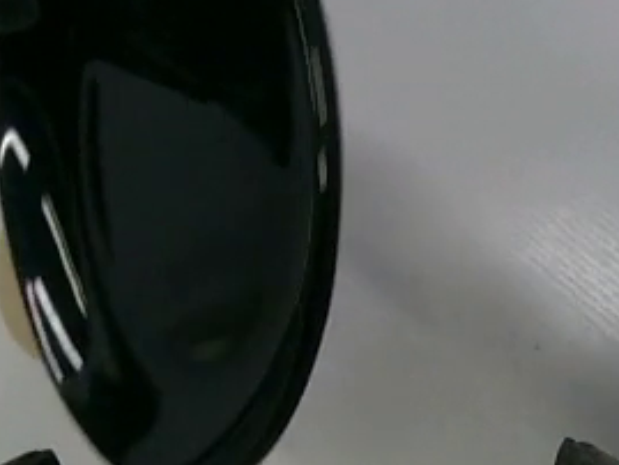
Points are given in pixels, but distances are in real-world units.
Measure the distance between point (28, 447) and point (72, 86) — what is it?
12.34 inches

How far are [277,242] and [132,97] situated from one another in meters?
0.066

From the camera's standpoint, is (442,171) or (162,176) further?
(442,171)

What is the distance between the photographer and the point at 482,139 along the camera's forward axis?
0.396 m

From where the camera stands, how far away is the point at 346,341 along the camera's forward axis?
0.400 metres

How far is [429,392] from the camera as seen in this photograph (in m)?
0.369

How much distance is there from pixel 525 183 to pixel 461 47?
0.077 metres

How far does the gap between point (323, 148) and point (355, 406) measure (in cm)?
25.8

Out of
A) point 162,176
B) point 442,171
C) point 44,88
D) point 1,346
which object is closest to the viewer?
point 162,176

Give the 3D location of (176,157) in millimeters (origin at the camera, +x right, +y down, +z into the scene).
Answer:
(-29, -16, 202)

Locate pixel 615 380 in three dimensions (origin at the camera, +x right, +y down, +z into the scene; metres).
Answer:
(0.113, 0.055, 0.328)

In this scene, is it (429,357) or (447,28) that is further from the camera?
(447,28)

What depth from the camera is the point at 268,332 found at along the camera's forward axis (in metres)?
0.169

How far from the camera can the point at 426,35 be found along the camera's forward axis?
1.413 ft

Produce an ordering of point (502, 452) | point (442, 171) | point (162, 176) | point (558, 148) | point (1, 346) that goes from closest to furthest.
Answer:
point (162, 176) < point (502, 452) < point (558, 148) < point (442, 171) < point (1, 346)

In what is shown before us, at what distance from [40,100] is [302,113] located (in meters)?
0.117

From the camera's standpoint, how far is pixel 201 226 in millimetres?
193

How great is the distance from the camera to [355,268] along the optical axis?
0.411 metres

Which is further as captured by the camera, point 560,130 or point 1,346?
point 1,346

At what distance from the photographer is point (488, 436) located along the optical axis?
0.348m

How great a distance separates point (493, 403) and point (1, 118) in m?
0.207

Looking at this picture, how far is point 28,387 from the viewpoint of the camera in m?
0.507

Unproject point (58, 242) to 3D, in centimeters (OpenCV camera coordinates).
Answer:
(-6.6, 0.3, 24.3)
